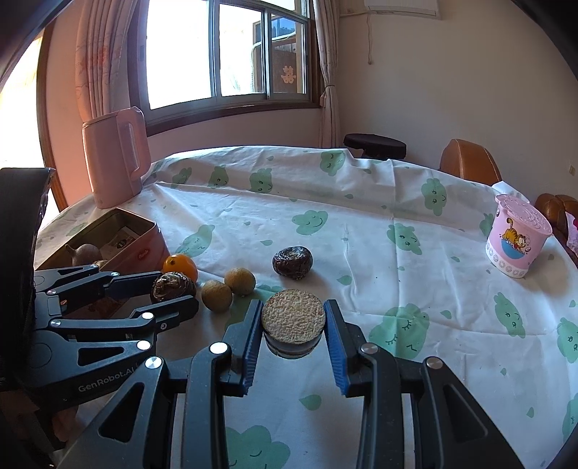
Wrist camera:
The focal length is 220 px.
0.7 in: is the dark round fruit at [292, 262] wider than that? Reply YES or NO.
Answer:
YES
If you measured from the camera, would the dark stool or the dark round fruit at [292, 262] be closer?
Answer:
The dark round fruit
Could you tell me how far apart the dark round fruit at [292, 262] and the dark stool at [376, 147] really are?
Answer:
72.9 in
